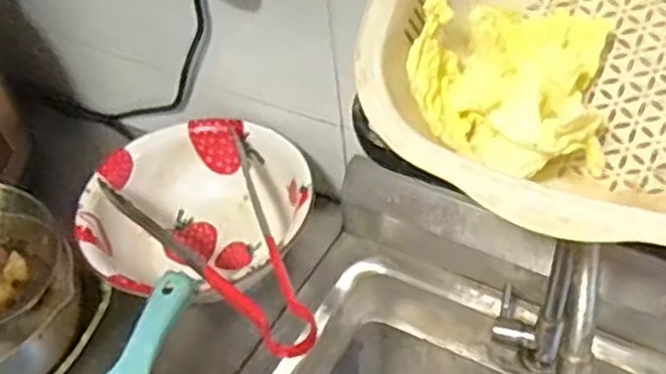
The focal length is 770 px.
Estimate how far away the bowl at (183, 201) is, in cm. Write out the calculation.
Endpoints: (76, 207), (310, 207)
True size ≈ 24.3 cm
Size in the image = 310 - 76 = 234 px
Depth = focal length · true size / size in the image = 770 · 24.3 / 234 = 80.0 cm
